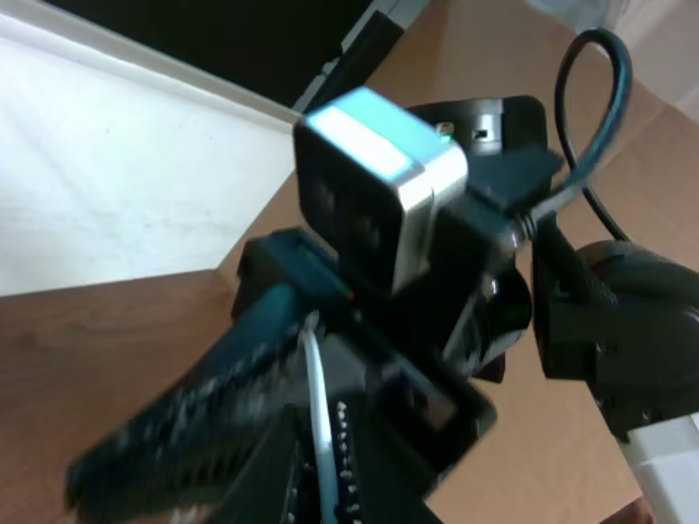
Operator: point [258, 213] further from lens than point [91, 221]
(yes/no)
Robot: yes
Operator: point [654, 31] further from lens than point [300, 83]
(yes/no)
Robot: yes
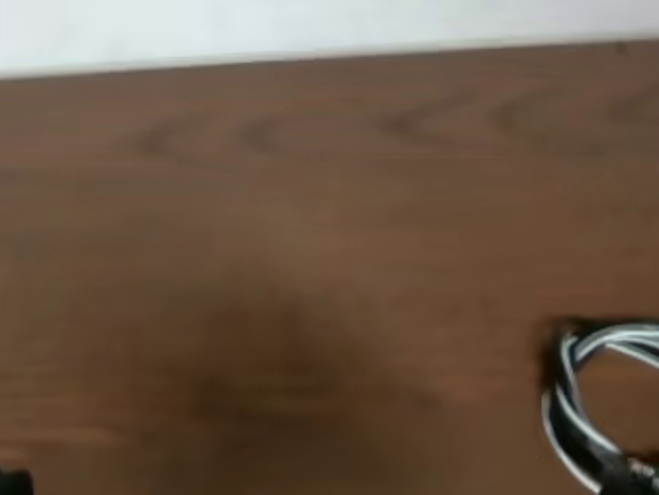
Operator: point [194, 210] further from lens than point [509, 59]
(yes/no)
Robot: no
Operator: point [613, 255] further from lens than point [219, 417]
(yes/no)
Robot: yes
